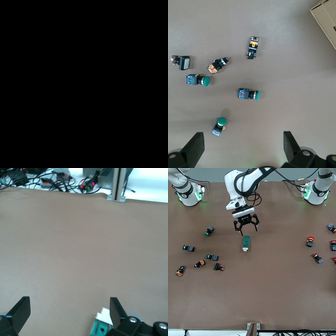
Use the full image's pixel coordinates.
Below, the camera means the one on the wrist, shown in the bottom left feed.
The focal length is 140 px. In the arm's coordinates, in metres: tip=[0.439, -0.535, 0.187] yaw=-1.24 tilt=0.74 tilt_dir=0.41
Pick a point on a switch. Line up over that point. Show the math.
Switch: at (101, 325)
Spot straight below the gripper: (81, 329)
Error right in the image ≈ 0.046 m
Error up in the image ≈ 0.000 m
Image right, in the arm's axes = (cos(yaw), sin(yaw)) = (cos(-1.24), sin(-1.24)) = (0.325, -0.946)
Image up, in the arm's axes = (-sin(yaw), cos(yaw)) = (0.946, 0.325)
Move = error right × image right + error up × image up = 0.046 × (0.325, -0.946) + 0.000 × (0.946, 0.325) = (0.015, -0.044) m
New position = tip + move = (0.439, -0.535) + (0.015, -0.044) = (0.454, -0.579) m
Length of the move = √(0.015² + (-0.044)²) = 0.046 m
Already lined up (within 0.02 m)? 0.046 ≥ 0.02, so no
